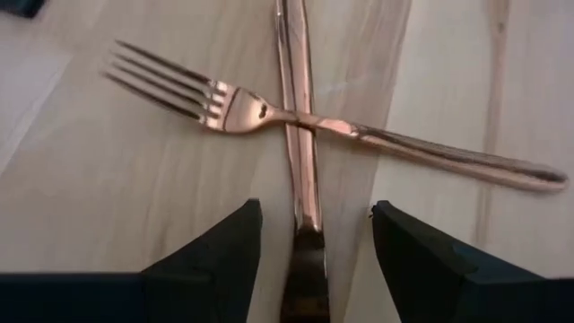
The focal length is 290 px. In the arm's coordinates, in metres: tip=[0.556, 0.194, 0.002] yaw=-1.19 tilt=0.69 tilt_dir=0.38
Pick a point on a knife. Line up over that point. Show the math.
Knife: pixel (300, 135)
Where the gripper would land: (317, 212)
Offset right in the image ≈ -0.006 m
Offset up in the image ≈ 0.028 m
Image right, in the arm's axes = (cos(yaw), sin(yaw)) = (cos(-1.19), sin(-1.19)) = (0.372, -0.928)
Image up, in the arm's axes = (-sin(yaw), cos(yaw)) = (0.928, 0.372)
Move = offset right · image right + offset up · image up = -0.006 · (0.372, -0.928) + 0.028 · (0.928, 0.372) = (0.024, 0.016) m
Goal = tip + move = (0.556, 0.194) + (0.024, 0.016) = (0.580, 0.210) m
Distance to move = √(0.024² + 0.016²) = 0.029 m
Lined up before moving (within 0.02 m)? 0.029 ≥ 0.02, so no
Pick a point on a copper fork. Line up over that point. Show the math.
Copper fork: pixel (270, 111)
Where the gripper would land: (317, 212)
Offset right in the image ≈ -0.017 m
Offset up in the image ≈ 0.037 m
Image right, in the arm's axes = (cos(yaw), sin(yaw)) = (cos(-1.19), sin(-1.19)) = (0.372, -0.928)
Image up, in the arm's axes = (-sin(yaw), cos(yaw)) = (0.928, 0.372)
Move = offset right · image right + offset up · image up = -0.017 · (0.372, -0.928) + 0.037 · (0.928, 0.372) = (0.028, 0.030) m
Goal = tip + move = (0.556, 0.194) + (0.028, 0.030) = (0.584, 0.224) m
Distance to move = √(0.028² + 0.030²) = 0.041 m
Lined up before moving (within 0.02 m)? 0.041 ≥ 0.02, so no
